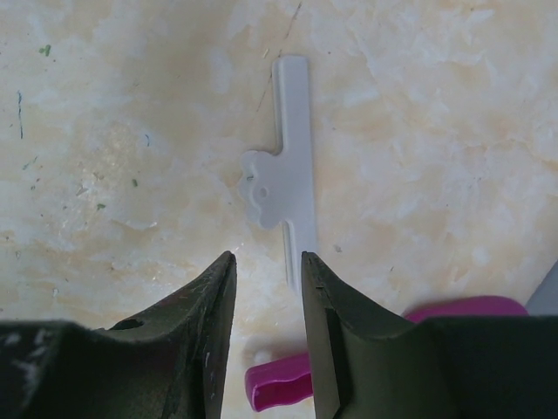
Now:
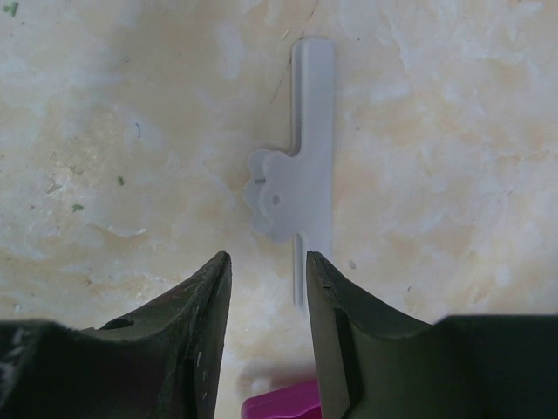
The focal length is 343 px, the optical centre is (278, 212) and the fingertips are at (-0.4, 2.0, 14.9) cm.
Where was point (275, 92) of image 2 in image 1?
[259, 102]
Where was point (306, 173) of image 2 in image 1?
[289, 169]
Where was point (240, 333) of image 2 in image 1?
[241, 312]
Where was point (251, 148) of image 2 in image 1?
[242, 150]
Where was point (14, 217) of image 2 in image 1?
[51, 216]
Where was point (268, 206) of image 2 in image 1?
[257, 198]
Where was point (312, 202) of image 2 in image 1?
[296, 194]
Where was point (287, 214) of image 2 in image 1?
[274, 205]
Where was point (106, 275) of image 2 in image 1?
[126, 262]
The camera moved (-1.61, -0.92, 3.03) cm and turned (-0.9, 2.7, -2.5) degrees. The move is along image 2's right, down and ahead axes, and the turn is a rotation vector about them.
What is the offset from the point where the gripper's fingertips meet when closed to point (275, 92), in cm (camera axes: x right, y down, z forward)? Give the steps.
Match in image 1: (259, 102)
Lens distortion: small
Corrected for the turn = (259, 102) rotated by (0.9, -2.7, 2.5) degrees = (248, 95)
Shift in x = 248 - 275 = -27 px
Pixels from centre = 248 - 278 = -30 px
Depth = (focal length * move right - pixels from centre * move ahead) / shift = (343 * (-1.61) - (-30) * 3.03) / (-27) = (-552.23 - (-90.9)) / (-27) = -461.33 / (-27) = 17.1 cm
Right of the camera = (x - centre x) * depth / focal length = (275 - 278) * 17.1 / 343 = -0.1 cm
Down from the camera = (y - centre y) * depth / focal length = (92 - 212) * 17.1 / 343 = -6.0 cm
Offset = (right, down, depth) - fingertips = (-0.1, -6.0, 17.1) - (-0.4, 2.0, 14.9) = (0.3, -8.0, 2.2) cm
Between the fingers? no
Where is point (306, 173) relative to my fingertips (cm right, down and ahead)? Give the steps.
Match in image 1: (289, 169)
Lens distortion: small
Corrected for the turn = (289, 169) rotated by (0.9, -2.7, 2.5) degrees = (275, 164)
Shift in x = 275 - 306 = -31 px
Pixels from centre = 275 - 278 = -3 px
Depth = (focal length * move right - pixels from centre * move ahead) / shift = (343 * (-1.61) - (-3) * 3.03) / (-31) = (-552.23 - (-9.09)) / (-31) = -543.14 / (-31) = 17.5 cm
Right of the camera = (x - centre x) * depth / focal length = (306 - 278) * 17.5 / 343 = 1.4 cm
Down from the camera = (y - centre y) * depth / focal length = (173 - 212) * 17.5 / 343 = -2.0 cm
Offset = (right, down, depth) - fingertips = (1.4, -2.0, 17.5) - (-0.4, 2.0, 14.9) = (1.8, -4.0, 2.6) cm
Between the fingers? no
